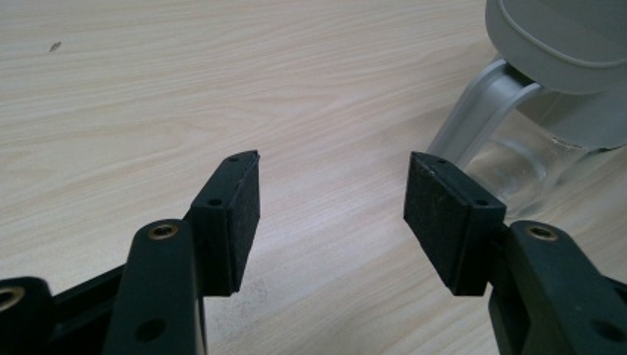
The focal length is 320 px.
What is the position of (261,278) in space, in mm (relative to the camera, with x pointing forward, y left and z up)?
(161, 27, -51)

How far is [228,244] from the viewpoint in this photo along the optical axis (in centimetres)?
7.8

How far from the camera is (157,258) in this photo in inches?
2.53

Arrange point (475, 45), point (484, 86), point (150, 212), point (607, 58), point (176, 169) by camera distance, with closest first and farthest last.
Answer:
point (607, 58) → point (484, 86) → point (150, 212) → point (176, 169) → point (475, 45)

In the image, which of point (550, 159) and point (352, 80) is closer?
point (550, 159)

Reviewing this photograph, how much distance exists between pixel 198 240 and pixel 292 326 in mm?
92

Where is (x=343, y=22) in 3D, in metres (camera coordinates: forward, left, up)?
(0.358, -0.034, 0.173)

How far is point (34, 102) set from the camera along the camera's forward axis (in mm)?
220

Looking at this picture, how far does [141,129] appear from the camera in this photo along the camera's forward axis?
0.709ft

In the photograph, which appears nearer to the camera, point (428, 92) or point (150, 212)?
point (150, 212)

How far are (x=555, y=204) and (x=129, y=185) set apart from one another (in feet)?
0.908

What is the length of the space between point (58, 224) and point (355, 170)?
172 millimetres

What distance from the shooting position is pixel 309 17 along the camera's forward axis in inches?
14.01

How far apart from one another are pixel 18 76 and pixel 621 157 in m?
0.476

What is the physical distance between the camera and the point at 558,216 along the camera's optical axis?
21.3 centimetres

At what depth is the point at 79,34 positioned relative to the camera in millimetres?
278

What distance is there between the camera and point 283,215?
187 mm
